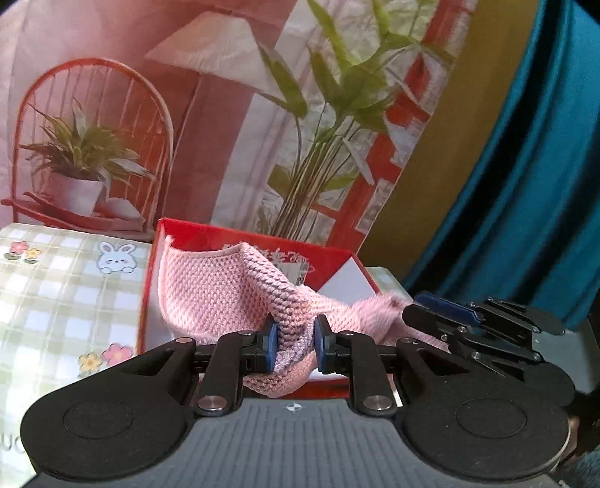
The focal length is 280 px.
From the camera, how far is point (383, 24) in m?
0.40

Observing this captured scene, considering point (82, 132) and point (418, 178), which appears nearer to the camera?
point (82, 132)

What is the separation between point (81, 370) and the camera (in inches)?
9.10

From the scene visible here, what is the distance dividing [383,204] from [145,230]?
1.829 feet

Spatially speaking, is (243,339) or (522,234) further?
(522,234)

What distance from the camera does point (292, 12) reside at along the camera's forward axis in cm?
36.1

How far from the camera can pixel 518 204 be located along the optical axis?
0.47 m

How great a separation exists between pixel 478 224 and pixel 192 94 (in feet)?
2.61

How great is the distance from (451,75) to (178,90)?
1.963 feet

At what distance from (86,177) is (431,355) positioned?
62.2 cm

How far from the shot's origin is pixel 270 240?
0.39 m

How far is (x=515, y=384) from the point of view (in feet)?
0.17

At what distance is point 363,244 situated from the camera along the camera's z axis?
0.73 metres

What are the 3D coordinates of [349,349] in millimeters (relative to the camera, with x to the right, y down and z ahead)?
(20, 35, 95)

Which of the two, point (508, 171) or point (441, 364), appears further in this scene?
point (508, 171)

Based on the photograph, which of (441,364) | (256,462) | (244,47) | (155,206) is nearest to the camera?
(256,462)

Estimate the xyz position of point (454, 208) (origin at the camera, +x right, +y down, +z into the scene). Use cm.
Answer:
(47.3, -12.6, 71.9)

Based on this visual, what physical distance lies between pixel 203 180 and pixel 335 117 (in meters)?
0.29

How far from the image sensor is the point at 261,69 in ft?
1.38

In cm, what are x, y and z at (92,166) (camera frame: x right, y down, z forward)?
(-40.4, -17.1, 43.6)

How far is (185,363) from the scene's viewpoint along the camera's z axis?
0.258 ft

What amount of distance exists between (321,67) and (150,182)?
400 mm

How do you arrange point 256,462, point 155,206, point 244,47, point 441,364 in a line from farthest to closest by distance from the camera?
point 155,206 > point 244,47 > point 441,364 > point 256,462
